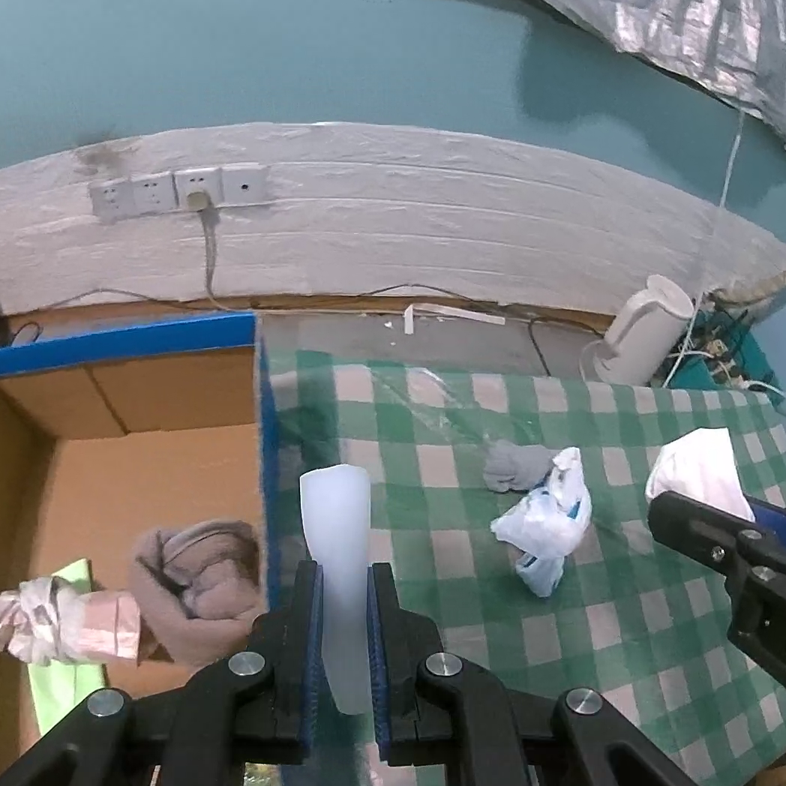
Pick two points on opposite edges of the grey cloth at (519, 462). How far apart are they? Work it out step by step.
True span ≈ 3.3 cm
Edges: (515, 490), (522, 445)
Span in pixels = sqrt((522 - 515)^2 + (490 - 445)^2) = 46 px
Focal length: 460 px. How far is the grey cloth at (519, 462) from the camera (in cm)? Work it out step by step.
Distance from the camera = focal length * true span / span in pixels = 460 * 3.3 / 46 = 33.0 cm
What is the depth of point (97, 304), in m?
0.906
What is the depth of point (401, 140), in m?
0.628
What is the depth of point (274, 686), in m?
0.076
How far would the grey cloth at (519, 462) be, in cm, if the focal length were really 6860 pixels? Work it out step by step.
Distance from the camera = focal length * true span / span in pixels = 6860 * 3.3 / 46 = 492.1 cm
